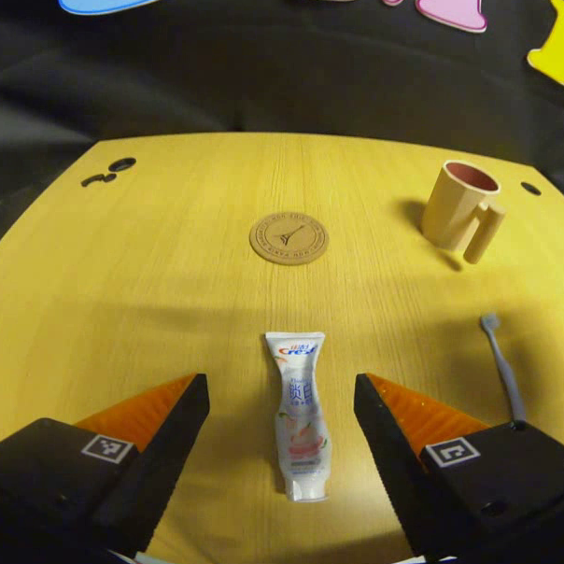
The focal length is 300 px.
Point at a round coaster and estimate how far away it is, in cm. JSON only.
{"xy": [289, 235], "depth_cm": 33.4}
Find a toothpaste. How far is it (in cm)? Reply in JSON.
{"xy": [305, 448], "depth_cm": 15.8}
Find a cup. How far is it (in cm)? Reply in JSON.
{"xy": [467, 189], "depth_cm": 26.1}
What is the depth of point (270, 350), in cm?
22.7
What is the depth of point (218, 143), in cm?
52.5
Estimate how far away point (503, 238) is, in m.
0.352
